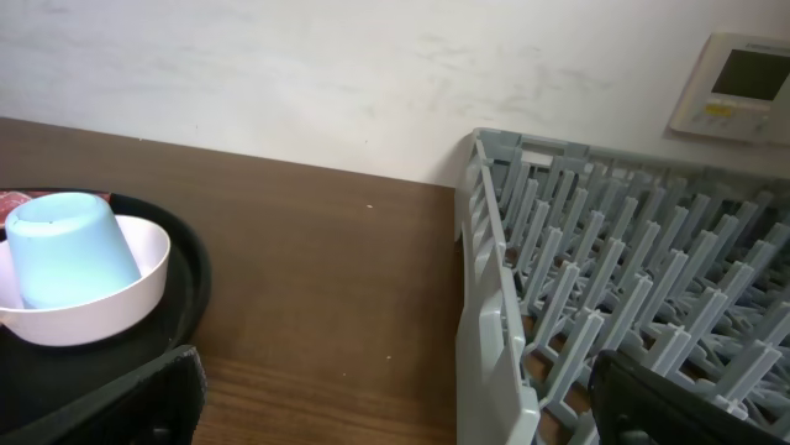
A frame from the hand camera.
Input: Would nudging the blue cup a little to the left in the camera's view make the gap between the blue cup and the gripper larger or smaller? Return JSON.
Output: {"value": "larger"}
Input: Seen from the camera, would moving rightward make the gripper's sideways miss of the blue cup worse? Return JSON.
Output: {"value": "yes"}
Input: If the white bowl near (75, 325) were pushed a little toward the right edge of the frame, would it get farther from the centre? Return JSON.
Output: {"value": "no"}
